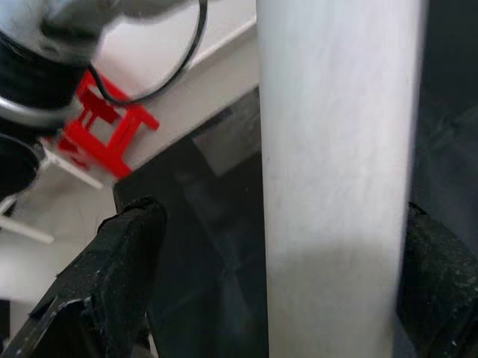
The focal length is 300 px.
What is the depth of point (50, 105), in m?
0.20
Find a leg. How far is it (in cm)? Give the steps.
Pixel: (336, 187)
Edges: (263, 179), (409, 179)
Size in the image = 409 - 263 = 146 px
Real size: about 3.3 cm
Distance from the camera = focal length * real size / size in the image = 300 * 3.3 / 146 = 6.8 cm
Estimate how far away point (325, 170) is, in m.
0.06
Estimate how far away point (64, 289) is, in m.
0.06
